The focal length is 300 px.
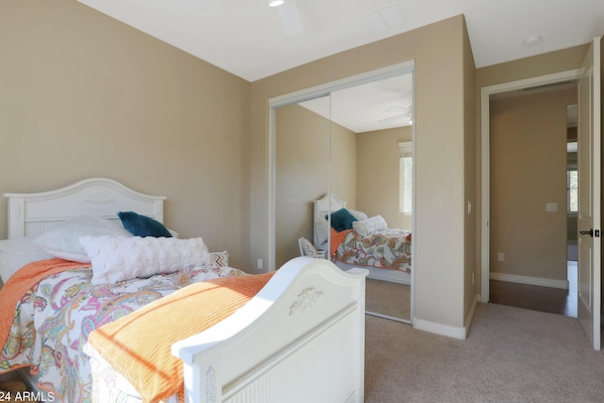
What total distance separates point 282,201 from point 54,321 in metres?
2.48

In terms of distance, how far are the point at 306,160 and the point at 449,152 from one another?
4.93 ft

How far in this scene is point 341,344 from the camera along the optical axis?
4.81 ft

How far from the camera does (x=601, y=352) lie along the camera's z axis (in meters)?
2.22

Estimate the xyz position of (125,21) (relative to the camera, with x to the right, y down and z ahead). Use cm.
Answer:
(-153, -155, 259)

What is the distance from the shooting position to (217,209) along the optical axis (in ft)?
11.2

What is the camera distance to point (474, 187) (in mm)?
3207

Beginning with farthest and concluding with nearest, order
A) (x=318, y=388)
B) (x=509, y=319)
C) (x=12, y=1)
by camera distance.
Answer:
(x=509, y=319) > (x=12, y=1) > (x=318, y=388)

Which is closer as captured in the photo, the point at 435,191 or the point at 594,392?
the point at 594,392

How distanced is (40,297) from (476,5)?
3487mm

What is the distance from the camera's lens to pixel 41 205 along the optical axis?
2078 millimetres

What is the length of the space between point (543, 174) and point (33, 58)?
5443mm

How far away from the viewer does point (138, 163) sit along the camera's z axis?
8.84ft

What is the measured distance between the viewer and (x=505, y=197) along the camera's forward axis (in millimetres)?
4185

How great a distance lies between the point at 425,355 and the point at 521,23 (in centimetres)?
283

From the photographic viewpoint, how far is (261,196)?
3.74 m

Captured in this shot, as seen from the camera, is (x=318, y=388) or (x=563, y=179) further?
(x=563, y=179)

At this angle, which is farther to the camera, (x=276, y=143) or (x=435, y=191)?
(x=276, y=143)

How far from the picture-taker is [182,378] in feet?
2.59

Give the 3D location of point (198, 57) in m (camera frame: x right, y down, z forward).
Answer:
(-1.11, -1.54, 3.21)

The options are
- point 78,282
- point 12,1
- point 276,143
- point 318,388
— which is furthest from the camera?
point 276,143

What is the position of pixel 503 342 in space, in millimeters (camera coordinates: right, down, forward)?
(1604, 1128, 2382)

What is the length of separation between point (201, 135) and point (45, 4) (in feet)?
4.93
